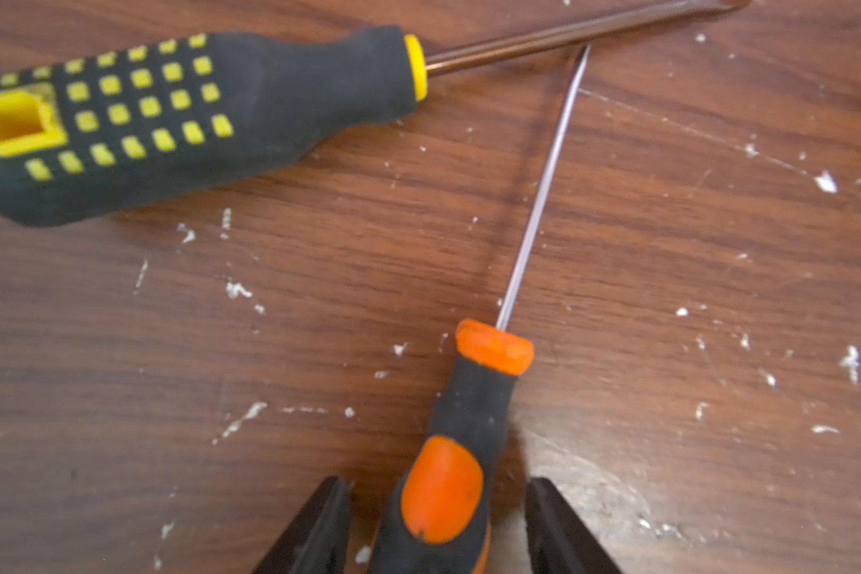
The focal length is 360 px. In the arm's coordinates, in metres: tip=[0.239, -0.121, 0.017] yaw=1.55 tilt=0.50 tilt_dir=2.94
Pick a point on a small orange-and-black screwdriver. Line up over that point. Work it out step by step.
Small orange-and-black screwdriver: at (474, 409)
Spot straight below the gripper: (433, 483)
Offset right in the image ≈ 0.008 m
Offset up in the image ≈ 0.022 m
Image right, in the arm's axes = (cos(yaw), sin(yaw)) = (cos(1.55), sin(1.55)) = (0.021, 1.000)
Image up, in the arm's axes = (-sin(yaw), cos(yaw)) = (-1.000, 0.021)
Move = offset right × image right + offset up × image up = 0.008 × (0.021, 1.000) + 0.022 × (-1.000, 0.021) = (-0.022, 0.008) m
Target = tip + move = (0.239, -0.121) + (-0.022, 0.008) = (0.217, -0.113) m
Distance to move = √((-0.022)² + 0.008²) = 0.023 m
Lined up to begin with (within 0.02 m)? 0.023 ≥ 0.02, so no
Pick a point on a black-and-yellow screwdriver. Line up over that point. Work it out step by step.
Black-and-yellow screwdriver: at (168, 114)
Spot straight below the gripper: (433, 483)
Offset right in the image ≈ -0.054 m
Offset up in the image ≈ 0.079 m
Image right, in the arm's axes = (cos(yaw), sin(yaw)) = (cos(1.55), sin(1.55)) = (0.021, 1.000)
Image up, in the arm's axes = (-sin(yaw), cos(yaw)) = (-1.000, 0.021)
Move = offset right × image right + offset up × image up = -0.054 × (0.021, 1.000) + 0.079 × (-1.000, 0.021) = (-0.080, -0.052) m
Target = tip + move = (0.239, -0.121) + (-0.080, -0.052) = (0.159, -0.173) m
Distance to move = √((-0.080)² + (-0.052)²) = 0.095 m
Lined up to begin with (within 0.02 m)? 0.095 ≥ 0.02, so no
